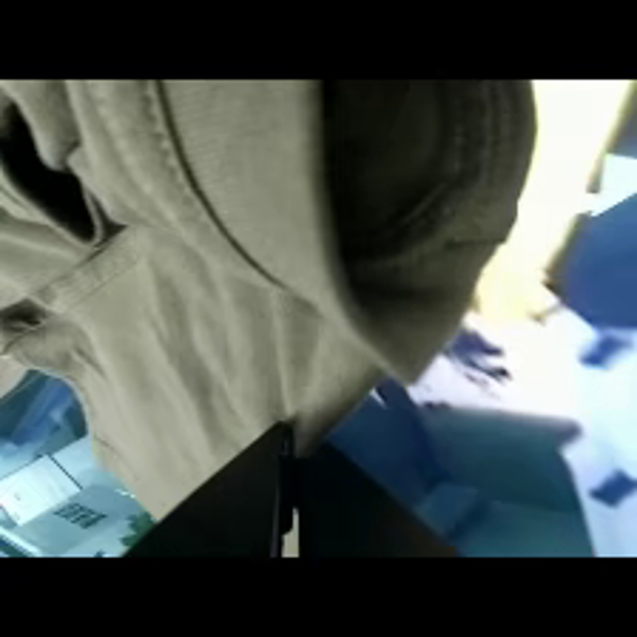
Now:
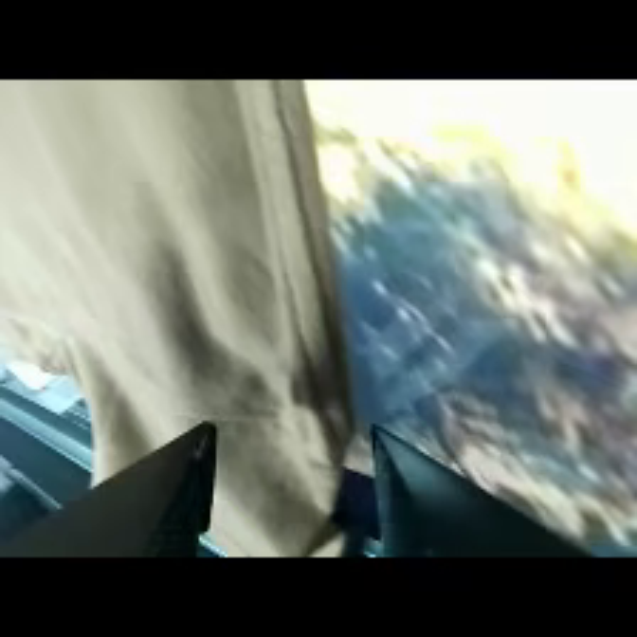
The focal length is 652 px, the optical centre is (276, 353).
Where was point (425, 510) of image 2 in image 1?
on the gripper
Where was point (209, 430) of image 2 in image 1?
on the gripper
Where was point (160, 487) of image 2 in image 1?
on the gripper
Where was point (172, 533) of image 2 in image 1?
on the gripper
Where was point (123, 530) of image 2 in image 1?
on the gripper
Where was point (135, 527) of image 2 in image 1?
on the gripper
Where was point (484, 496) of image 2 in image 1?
on the gripper
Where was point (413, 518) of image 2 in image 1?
on the gripper
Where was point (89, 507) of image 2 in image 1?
on the gripper
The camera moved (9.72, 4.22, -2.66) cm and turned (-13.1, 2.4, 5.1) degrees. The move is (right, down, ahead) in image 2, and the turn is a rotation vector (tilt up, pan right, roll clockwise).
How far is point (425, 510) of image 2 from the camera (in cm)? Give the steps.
Match in image 1: it moves with the camera, so can't triangulate
Depth ≈ 12.1 cm
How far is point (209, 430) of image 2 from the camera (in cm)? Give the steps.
Match in image 1: it moves with the camera, so can't triangulate
Depth ≈ 15.7 cm
